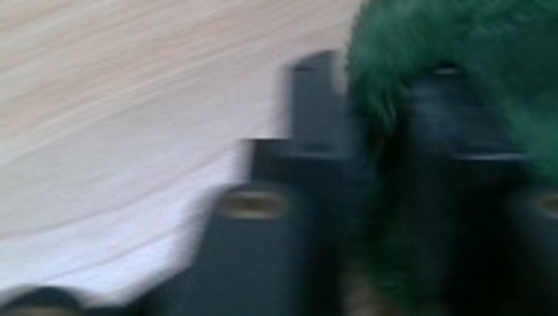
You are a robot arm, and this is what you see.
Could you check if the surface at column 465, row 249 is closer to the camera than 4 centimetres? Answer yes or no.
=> no
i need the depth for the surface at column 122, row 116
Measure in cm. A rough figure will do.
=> 12 centimetres
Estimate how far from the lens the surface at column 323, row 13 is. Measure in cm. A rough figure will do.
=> 13 centimetres
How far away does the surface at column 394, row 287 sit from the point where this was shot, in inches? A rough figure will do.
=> 4 inches
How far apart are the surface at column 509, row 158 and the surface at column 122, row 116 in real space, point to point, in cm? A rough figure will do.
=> 8 centimetres
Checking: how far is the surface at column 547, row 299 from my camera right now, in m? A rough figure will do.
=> 0.06 metres
